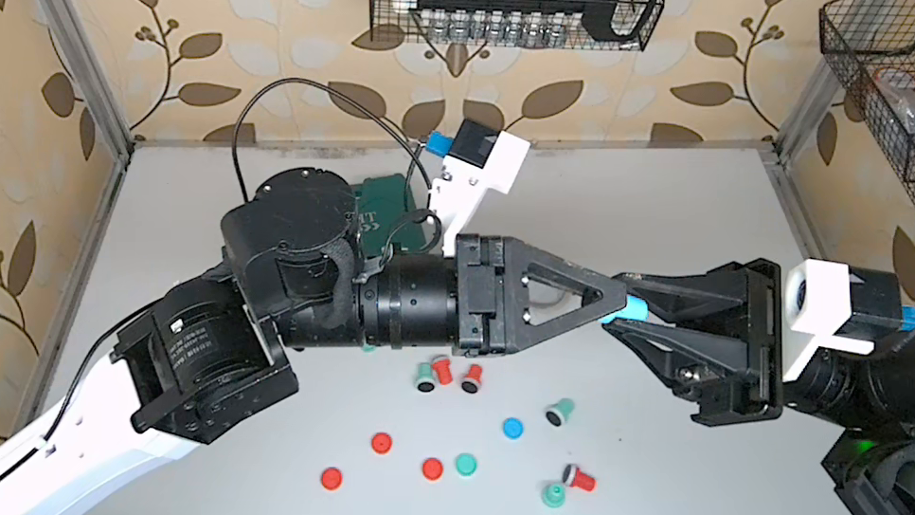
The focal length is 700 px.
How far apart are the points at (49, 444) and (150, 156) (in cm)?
93.0
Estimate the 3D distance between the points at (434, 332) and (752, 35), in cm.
92.7
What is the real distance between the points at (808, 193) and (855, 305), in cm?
97.9
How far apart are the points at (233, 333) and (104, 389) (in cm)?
8.2
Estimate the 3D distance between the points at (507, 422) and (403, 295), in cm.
57.0
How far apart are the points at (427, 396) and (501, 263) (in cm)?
58.1
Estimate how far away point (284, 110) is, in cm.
120.7
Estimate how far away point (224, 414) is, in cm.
38.7
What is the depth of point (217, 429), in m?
0.393
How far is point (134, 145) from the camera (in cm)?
125.3
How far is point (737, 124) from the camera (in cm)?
122.7
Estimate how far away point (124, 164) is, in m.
1.248
